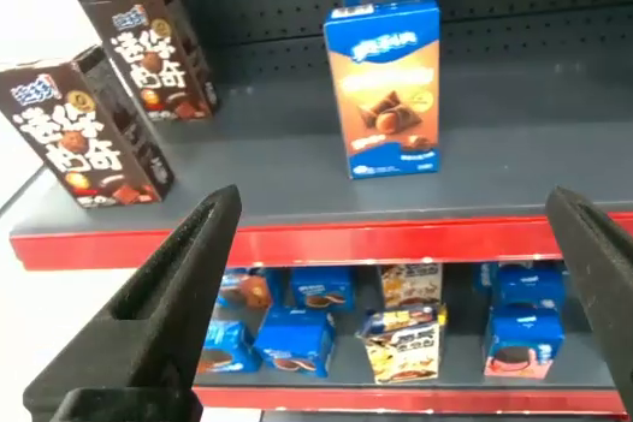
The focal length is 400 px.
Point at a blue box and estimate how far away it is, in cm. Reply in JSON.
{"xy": [384, 89], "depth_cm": 32.3}
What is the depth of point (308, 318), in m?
0.67
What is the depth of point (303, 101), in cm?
51.8
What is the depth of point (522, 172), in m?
0.38
